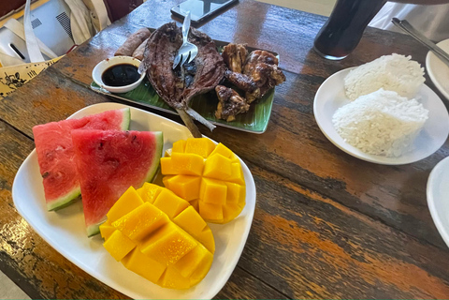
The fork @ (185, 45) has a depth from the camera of 47.0 centimetres.
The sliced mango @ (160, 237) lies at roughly 26.2 centimetres from the camera.
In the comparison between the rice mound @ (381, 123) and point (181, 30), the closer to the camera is the rice mound @ (381, 123).
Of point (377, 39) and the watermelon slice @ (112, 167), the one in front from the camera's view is the watermelon slice @ (112, 167).
